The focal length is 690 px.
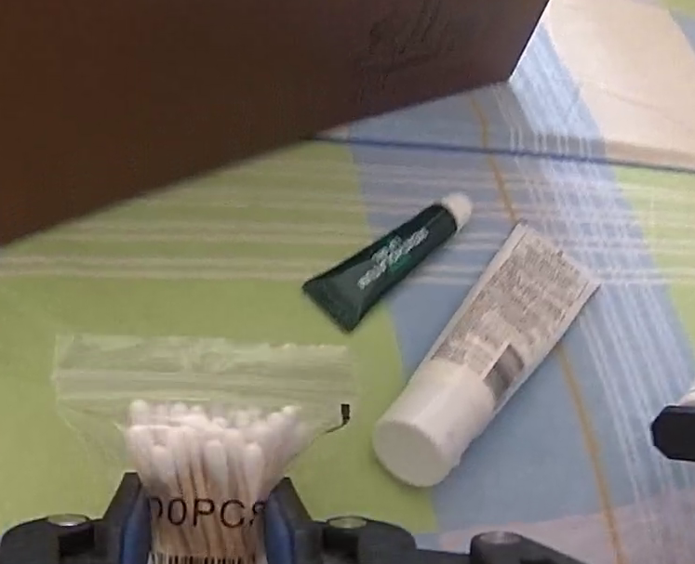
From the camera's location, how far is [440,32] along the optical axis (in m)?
0.292

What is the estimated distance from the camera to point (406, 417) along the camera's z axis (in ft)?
0.689

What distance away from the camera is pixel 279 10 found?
0.225 metres

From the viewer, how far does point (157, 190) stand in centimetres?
27.1

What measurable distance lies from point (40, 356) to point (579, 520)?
20.1 cm

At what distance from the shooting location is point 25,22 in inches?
6.56

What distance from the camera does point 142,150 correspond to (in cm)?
24.4

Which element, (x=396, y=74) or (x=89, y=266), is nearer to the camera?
(x=89, y=266)

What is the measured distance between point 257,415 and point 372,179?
170mm

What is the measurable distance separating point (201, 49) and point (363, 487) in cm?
15.4

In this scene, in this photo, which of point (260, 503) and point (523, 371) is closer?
point (260, 503)

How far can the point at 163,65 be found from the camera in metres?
0.214

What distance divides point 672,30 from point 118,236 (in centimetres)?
44.7

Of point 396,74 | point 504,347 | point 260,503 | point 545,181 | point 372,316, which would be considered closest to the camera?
point 260,503

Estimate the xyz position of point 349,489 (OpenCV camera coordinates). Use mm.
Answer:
(2, 67, 220)

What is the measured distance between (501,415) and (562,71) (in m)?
0.236

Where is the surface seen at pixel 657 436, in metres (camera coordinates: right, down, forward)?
(0.110, 0.051, 0.220)

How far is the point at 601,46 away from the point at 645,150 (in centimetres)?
9.4

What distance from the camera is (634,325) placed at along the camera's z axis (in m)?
0.295

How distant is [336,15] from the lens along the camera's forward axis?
9.64 inches

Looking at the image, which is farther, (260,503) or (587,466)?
(587,466)

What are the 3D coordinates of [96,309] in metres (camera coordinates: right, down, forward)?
(-0.088, 0.009, 0.234)

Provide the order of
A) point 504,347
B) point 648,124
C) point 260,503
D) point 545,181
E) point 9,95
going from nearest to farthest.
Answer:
point 260,503 → point 9,95 → point 504,347 → point 545,181 → point 648,124
